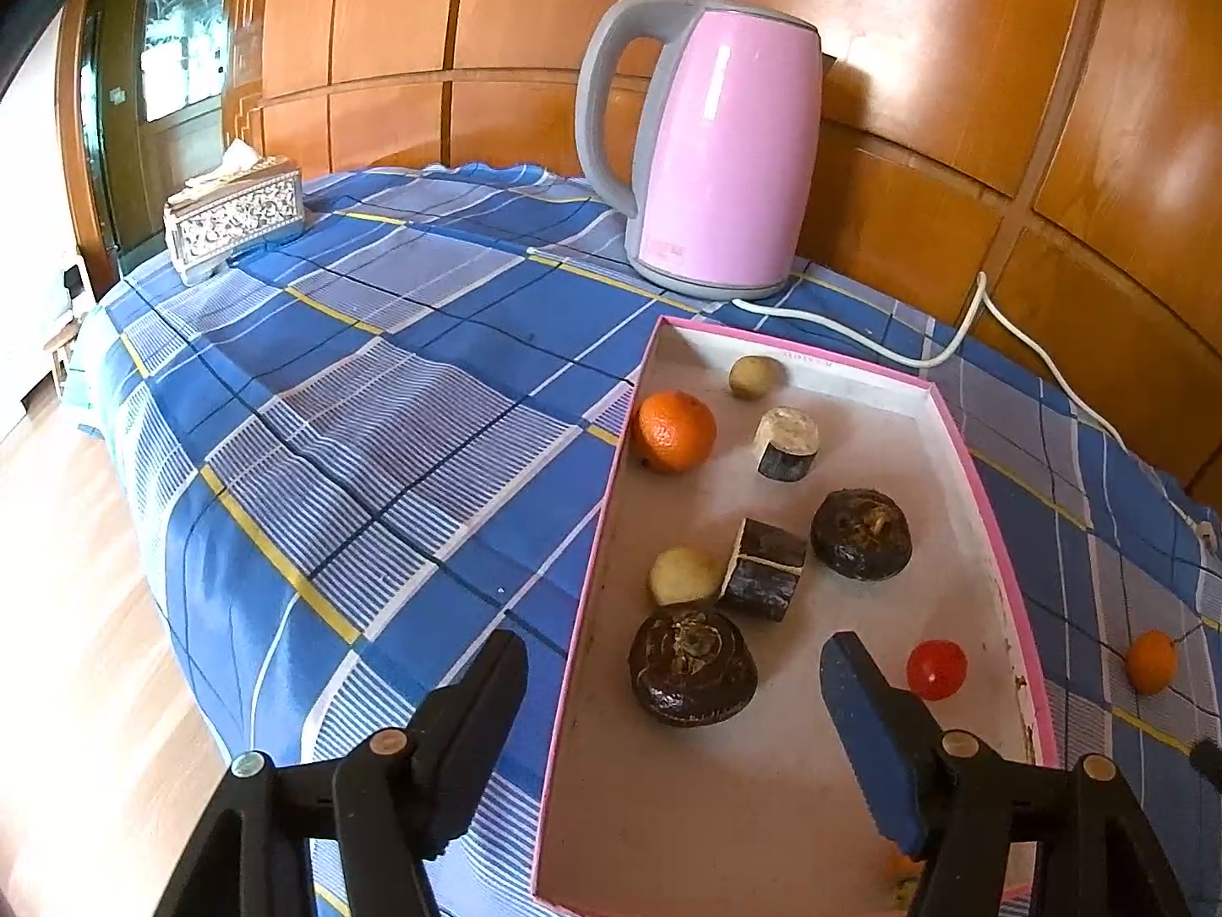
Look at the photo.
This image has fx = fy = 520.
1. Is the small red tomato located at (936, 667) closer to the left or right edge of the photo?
right
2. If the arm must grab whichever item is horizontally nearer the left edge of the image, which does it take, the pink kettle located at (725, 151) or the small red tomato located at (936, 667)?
the pink kettle
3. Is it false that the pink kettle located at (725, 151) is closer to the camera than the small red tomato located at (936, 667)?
yes
